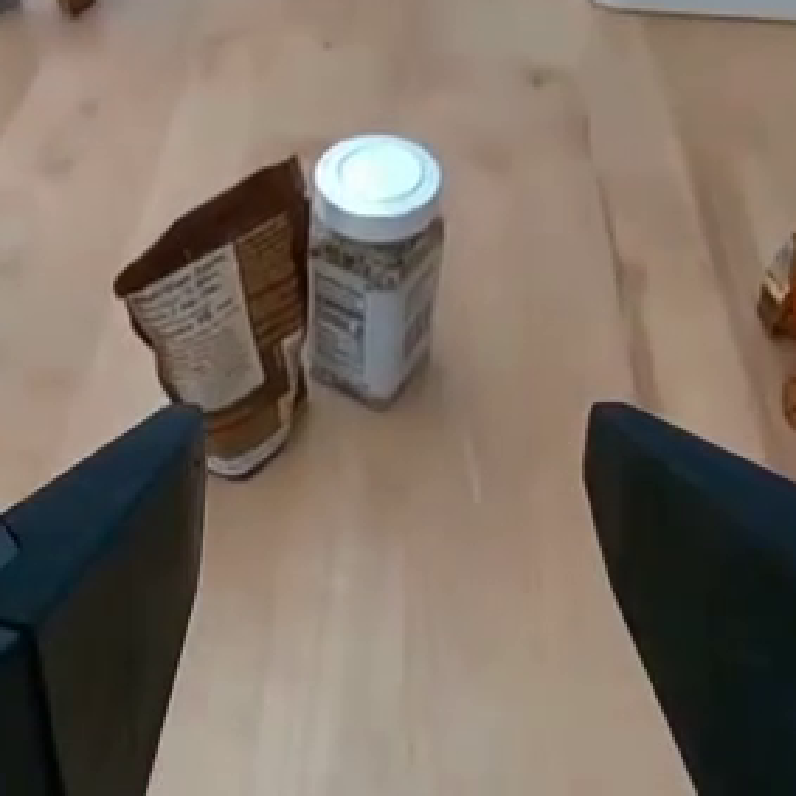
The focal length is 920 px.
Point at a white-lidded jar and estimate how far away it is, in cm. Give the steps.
Pixel: (375, 178)
Opposite edges: (310, 271), (437, 271)
Size in pixels = 437 - 310 = 127 px
Physical size ≈ 4.7 cm
Distance from the camera = focal length * physical size / size in pixels = 920 * 4.7 / 127 = 34.0 cm
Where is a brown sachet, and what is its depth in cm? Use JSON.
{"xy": [215, 285], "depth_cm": 30.3}
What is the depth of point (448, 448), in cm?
36.6
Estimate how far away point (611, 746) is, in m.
0.29
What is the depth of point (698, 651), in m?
0.08
